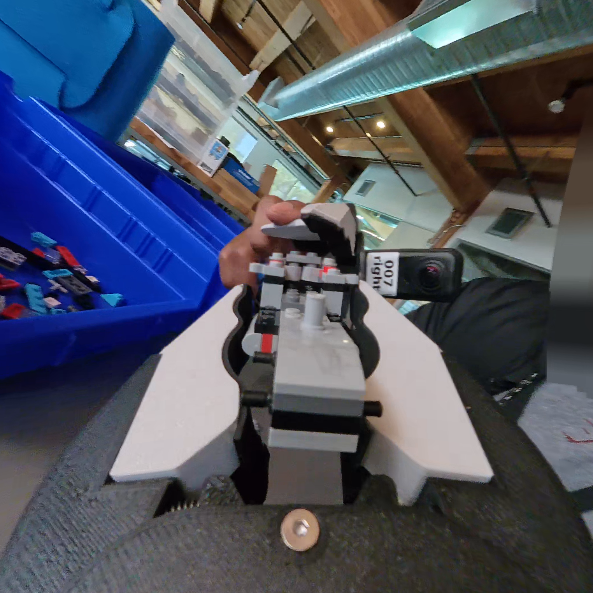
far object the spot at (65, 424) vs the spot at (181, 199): the spot at (181, 199)
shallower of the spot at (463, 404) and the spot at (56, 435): the spot at (463, 404)
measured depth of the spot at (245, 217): 1646 millimeters
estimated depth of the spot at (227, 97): 1583 millimeters
